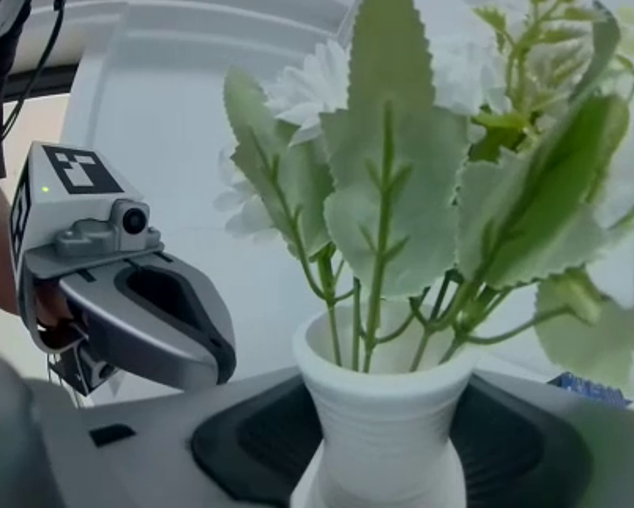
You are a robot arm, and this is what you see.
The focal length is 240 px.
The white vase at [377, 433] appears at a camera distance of 65 millimeters.
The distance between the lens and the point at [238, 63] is 838 millimeters.
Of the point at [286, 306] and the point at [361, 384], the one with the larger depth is the point at [286, 306].
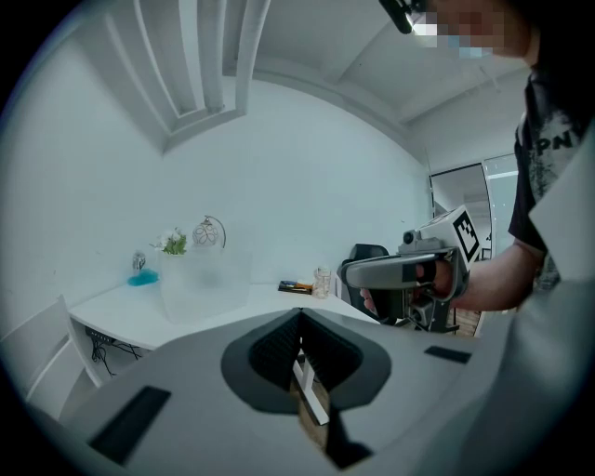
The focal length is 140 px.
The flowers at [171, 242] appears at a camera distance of 415 millimeters.
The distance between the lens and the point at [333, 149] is 1084 millimeters.
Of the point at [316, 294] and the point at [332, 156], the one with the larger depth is the point at [332, 156].
